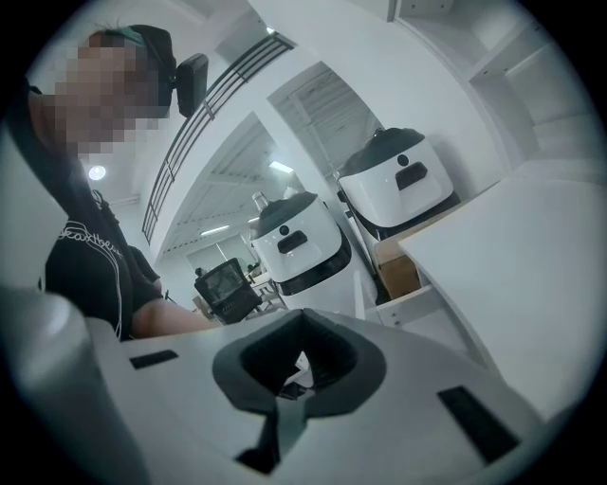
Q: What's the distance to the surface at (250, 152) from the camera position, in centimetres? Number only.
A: 234.0
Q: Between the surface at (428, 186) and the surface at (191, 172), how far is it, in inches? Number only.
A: 108.3
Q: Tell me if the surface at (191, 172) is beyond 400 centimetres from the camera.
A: Nope.
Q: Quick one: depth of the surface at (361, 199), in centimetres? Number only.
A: 67.4
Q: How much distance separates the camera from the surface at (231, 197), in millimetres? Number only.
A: 3536
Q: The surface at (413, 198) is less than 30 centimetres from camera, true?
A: Nope.
